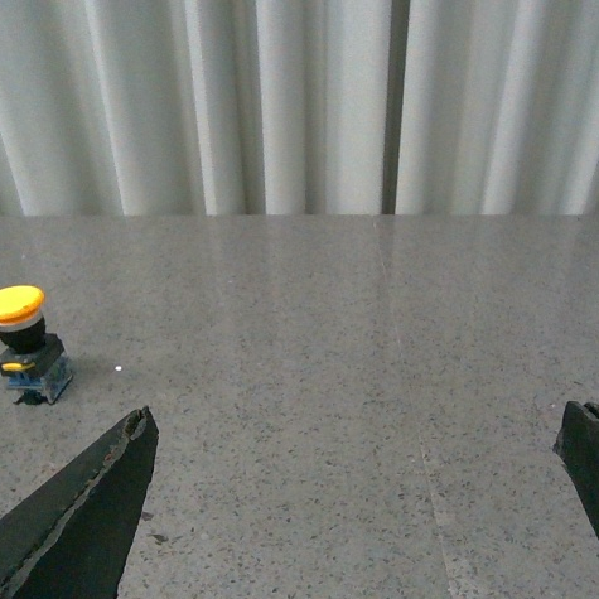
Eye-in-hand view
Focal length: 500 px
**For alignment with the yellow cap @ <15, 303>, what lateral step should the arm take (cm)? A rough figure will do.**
For the yellow cap @ <15, 303>: 19 cm to the left.

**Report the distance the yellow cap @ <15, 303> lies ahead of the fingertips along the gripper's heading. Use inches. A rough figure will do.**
Still 8 in.

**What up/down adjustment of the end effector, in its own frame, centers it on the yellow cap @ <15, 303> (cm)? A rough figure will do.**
The gripper's vertical error to the yellow cap @ <15, 303>, expressed in its own frame, is 8 cm down.

